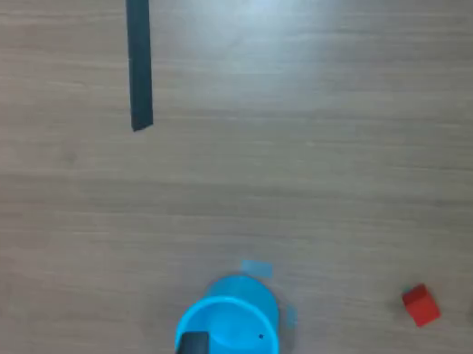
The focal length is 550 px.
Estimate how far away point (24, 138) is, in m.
0.593
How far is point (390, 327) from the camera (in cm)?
57.1
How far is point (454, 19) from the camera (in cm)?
50.6
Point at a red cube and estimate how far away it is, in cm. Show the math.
Position in the image: (421, 307)
Endpoints: (409, 312), (432, 299)
Apparent span = √((432 − 409)² + (312 − 299)²) = 26 px
Physical span ≈ 2.6 cm
Depth = focal length × physical span ÷ apparent span = 550 × 2.6 ÷ 26 = 55.0 cm
